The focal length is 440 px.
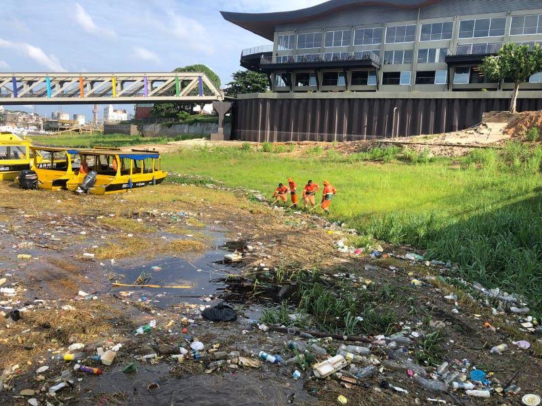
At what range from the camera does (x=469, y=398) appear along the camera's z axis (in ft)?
15.4

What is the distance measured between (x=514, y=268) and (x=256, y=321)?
585cm

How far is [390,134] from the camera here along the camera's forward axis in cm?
3522

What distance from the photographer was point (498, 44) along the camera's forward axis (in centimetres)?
3878

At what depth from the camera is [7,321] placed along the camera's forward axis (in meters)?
5.71

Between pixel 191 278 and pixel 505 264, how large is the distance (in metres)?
6.60

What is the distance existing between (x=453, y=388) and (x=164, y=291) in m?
4.60

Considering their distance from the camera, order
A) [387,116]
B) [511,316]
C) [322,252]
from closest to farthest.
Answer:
[511,316], [322,252], [387,116]

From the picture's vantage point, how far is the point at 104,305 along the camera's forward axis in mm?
6438

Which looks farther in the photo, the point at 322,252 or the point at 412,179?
the point at 412,179

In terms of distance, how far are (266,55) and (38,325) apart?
52.1m

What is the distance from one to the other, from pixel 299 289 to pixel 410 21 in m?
43.1

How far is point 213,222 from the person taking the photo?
42.5 feet

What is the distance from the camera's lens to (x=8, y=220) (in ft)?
37.6

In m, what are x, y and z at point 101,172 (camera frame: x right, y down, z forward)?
(-6.61, -1.17, 17.11)

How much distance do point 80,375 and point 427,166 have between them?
1977 cm

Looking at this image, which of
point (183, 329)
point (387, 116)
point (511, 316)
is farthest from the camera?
point (387, 116)

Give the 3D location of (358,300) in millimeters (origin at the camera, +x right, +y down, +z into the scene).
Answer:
(1449, 1629, 7309)

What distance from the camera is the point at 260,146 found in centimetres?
3528

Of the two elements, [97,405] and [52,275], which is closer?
[97,405]

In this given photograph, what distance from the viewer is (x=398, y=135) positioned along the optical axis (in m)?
34.8

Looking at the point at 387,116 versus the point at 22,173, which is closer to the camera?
the point at 22,173

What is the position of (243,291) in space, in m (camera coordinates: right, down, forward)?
(-0.48, 1.54, 7.65)
